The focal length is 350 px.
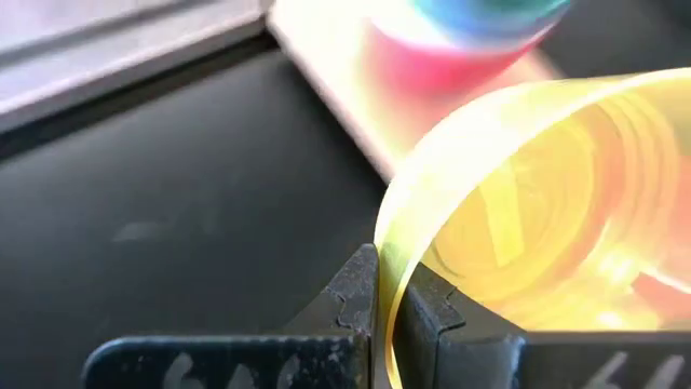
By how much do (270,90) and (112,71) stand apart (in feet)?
0.47

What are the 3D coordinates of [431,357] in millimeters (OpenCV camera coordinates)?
(15, 28, 61)

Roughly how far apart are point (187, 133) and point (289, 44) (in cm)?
12.6

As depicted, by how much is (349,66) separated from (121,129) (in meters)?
0.21

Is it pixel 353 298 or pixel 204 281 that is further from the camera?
pixel 204 281

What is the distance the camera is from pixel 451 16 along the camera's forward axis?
0.21m

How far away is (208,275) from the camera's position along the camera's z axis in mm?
272

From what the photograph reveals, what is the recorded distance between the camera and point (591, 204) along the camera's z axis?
136 millimetres

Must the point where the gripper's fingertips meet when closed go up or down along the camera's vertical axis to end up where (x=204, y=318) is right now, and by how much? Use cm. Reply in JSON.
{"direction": "down", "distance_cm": 7.1}

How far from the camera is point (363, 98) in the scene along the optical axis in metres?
0.29

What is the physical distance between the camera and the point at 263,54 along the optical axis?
35.6 centimetres

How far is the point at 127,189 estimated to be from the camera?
0.29m

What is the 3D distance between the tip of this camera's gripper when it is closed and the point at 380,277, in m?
0.02

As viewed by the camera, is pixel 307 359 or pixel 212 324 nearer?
pixel 307 359

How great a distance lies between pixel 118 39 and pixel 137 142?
0.12 m

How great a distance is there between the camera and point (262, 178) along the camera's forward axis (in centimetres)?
30.6

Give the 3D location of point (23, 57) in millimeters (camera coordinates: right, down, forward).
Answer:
(-301, -130, 320)

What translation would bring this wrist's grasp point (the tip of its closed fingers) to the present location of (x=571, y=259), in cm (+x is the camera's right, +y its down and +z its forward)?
(8.1, 0.6, 3.3)

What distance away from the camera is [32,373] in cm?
24.1

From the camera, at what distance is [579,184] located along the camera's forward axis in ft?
0.44

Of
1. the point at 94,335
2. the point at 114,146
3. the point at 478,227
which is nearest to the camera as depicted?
the point at 478,227

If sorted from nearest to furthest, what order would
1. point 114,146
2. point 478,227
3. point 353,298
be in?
point 353,298 < point 478,227 < point 114,146

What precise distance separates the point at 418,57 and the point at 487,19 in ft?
0.17

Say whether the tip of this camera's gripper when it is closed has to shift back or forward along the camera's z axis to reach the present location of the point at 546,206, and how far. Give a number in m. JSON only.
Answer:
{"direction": "forward", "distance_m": 0.030}

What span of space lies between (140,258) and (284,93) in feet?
0.63

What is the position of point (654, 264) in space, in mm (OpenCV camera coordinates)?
(113, 24, 127)

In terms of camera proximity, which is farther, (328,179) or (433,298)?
(328,179)
